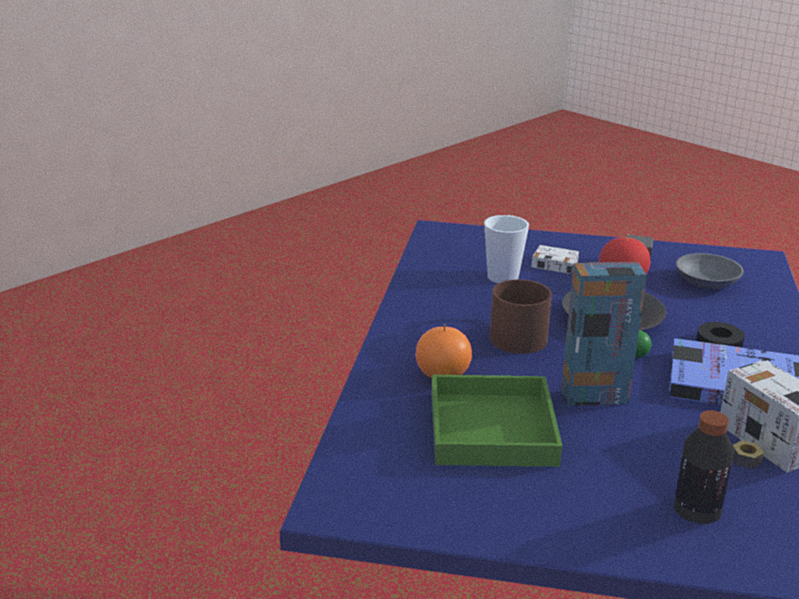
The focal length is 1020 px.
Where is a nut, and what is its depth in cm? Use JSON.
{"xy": [747, 454], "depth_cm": 123.7}
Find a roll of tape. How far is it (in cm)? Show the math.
Location: (721, 334)
Endpoints: (697, 330), (744, 336)
Apparent span = √((744 − 697)² + (336 − 330)²) = 47 px
Physical span ≈ 6.7 cm
Depth = focal length × physical span ÷ apparent span = 1020 × 6.7 ÷ 47 = 145.4 cm
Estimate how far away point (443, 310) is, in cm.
159.5
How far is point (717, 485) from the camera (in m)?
1.122
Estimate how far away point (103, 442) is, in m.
2.645
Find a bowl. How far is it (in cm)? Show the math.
Location: (709, 270)
Endpoints: (677, 266), (741, 276)
Apparent span = √((741 − 677)² + (276 − 266)²) = 65 px
Physical span ≈ 10.4 cm
Depth = focal length × physical span ÷ apparent span = 1020 × 10.4 ÷ 65 = 163.2 cm
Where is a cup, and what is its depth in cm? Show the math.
Location: (504, 246)
Endpoints: (486, 249), (523, 249)
Apparent span = 523 − 486 = 37 px
Physical span ≈ 6.0 cm
Depth = focal length × physical span ÷ apparent span = 1020 × 6.0 ÷ 37 = 165.4 cm
